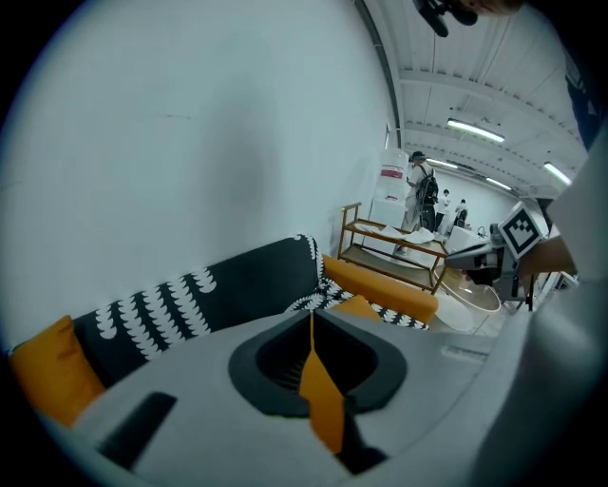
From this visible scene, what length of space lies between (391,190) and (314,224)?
36.25 inches

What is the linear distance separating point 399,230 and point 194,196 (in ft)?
3.65

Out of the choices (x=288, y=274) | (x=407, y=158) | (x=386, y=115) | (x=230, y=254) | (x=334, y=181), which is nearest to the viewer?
(x=230, y=254)

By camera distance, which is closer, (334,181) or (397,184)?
(334,181)

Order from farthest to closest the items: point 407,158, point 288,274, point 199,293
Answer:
point 407,158 > point 288,274 > point 199,293

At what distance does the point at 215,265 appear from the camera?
0.35 m

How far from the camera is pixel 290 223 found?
1.959 ft

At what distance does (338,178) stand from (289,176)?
1.480 ft

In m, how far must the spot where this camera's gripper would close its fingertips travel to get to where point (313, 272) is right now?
0.56

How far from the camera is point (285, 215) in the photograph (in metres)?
0.56

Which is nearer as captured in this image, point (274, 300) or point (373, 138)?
point (274, 300)

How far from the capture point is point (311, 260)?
0.65 meters

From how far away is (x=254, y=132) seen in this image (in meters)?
0.34

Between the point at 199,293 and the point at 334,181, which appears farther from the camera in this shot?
the point at 334,181

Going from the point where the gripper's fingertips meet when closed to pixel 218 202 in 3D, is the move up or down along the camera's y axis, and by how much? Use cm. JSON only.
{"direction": "up", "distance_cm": 15.3}

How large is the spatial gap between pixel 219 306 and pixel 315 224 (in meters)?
0.59

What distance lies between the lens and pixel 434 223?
6.366 feet

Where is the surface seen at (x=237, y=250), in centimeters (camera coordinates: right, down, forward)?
(-21.9, 3.1, 42.0)

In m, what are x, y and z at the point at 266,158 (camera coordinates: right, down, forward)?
(-0.130, -0.256, 0.402)

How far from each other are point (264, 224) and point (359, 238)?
1.05 meters

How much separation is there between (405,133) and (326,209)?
4.70 meters

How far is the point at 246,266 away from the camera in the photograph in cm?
41.2

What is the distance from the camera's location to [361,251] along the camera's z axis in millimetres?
1110

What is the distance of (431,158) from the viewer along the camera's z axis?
3.75 metres

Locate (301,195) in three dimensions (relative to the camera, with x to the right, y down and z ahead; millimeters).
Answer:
(-29, -195, 603)

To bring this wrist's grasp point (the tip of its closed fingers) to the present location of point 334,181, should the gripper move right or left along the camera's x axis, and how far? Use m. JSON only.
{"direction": "right", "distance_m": 0.151}

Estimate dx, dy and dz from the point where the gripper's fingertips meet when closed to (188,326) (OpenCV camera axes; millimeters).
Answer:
(-289, 149, 139)
